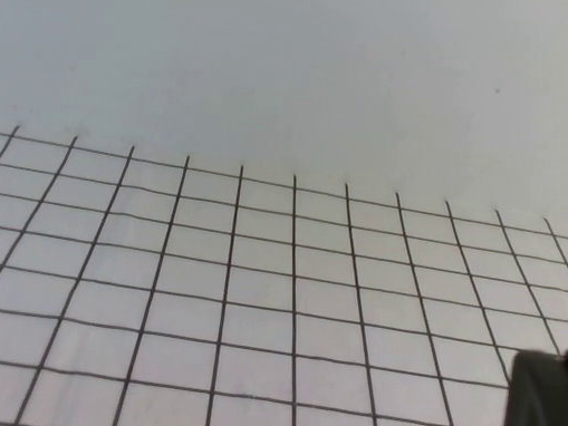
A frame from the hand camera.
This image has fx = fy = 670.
far object point (366, 47) vs point (47, 373): point (366, 47)
farther one between point (337, 163) and point (106, 268): point (337, 163)
depth reading for point (180, 205) (centimeters): 49.7
measured depth of point (382, 317) (centimeters): 44.6
point (111, 178) depth from viewpoint (centimeters): 50.6
Distance (point (47, 373), point (366, 47)) (centimeters): 31.3
range point (382, 317) to point (180, 205) (centimeters): 16.8
